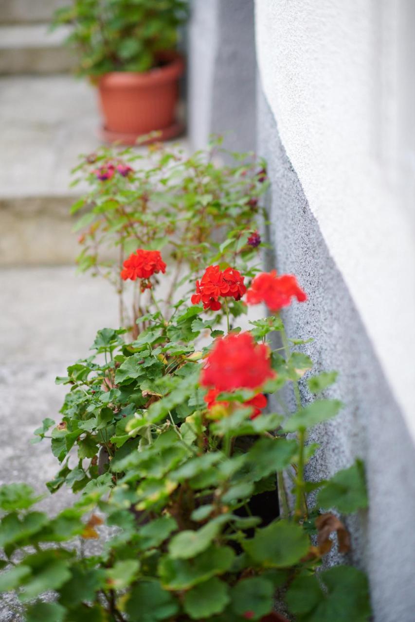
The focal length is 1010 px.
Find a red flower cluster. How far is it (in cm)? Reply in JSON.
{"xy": [237, 364], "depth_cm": 116.5}
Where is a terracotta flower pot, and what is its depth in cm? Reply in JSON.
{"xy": [141, 101], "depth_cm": 285.1}
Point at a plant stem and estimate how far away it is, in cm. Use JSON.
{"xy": [301, 444], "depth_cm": 124.8}
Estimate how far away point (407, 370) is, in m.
1.072
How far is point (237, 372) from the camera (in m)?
1.167
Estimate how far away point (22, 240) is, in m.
2.629
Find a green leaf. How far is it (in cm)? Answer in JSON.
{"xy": [195, 568], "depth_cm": 116.9}
